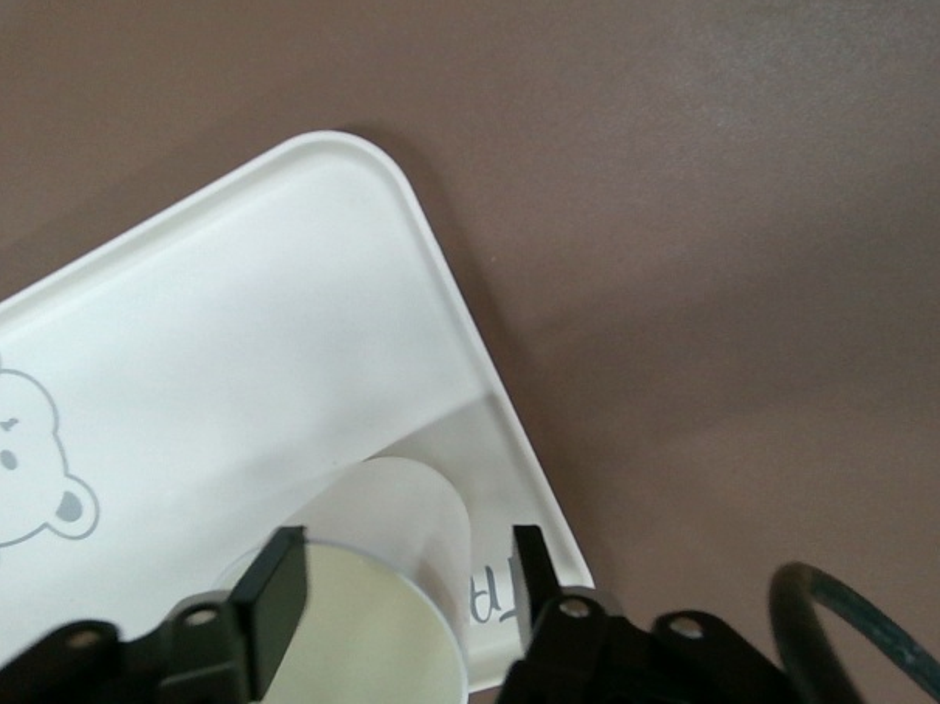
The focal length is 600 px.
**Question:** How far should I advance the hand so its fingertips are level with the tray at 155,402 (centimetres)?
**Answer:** Roughly 8.5 centimetres.

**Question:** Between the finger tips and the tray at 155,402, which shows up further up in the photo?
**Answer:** In the photo, the tray at 155,402 appears further up.

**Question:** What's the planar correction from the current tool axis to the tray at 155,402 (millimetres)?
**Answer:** The in-plane displacement from the gripper axis to the tray at 155,402 amounts to 108 millimetres left and 22 millimetres up.

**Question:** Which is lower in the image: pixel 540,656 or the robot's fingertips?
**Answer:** In the image, pixel 540,656 appears lower than the robot's fingertips.

